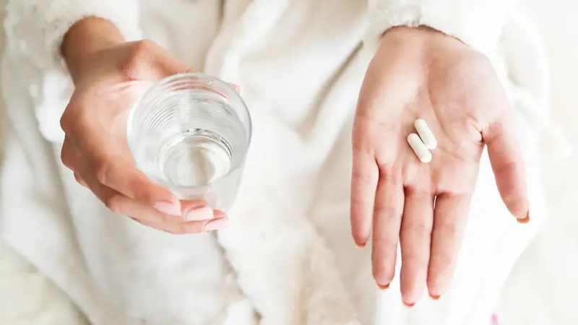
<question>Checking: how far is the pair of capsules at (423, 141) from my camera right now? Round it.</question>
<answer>22 inches</answer>
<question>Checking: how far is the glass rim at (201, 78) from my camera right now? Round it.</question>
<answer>19 inches</answer>
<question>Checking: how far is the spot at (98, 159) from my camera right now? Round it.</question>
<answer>20 inches</answer>
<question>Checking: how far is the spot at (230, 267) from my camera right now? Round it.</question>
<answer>23 inches</answer>
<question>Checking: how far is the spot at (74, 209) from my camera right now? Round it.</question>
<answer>24 inches</answer>
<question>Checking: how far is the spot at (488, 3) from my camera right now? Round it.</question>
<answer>24 inches</answer>
